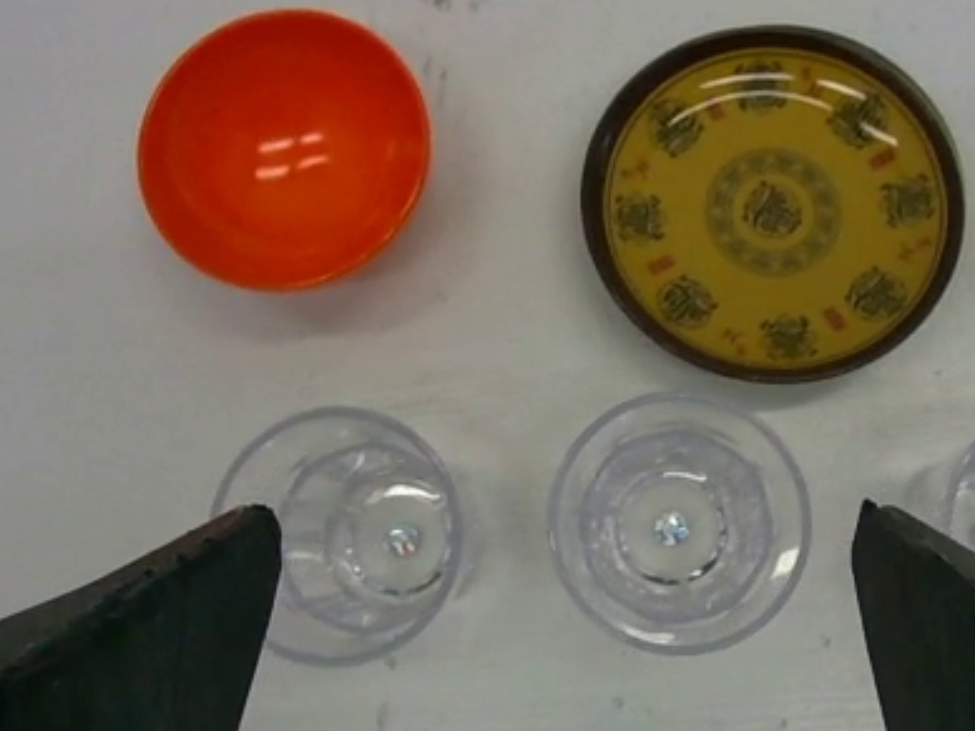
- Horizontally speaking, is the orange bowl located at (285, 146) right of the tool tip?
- No.
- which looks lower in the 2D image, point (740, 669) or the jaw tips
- Point (740, 669) is lower in the 2D image.
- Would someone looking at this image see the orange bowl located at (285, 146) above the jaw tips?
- Yes.
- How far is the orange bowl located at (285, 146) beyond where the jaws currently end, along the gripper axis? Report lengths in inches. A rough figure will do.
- Roughly 11 in ahead of the tips.
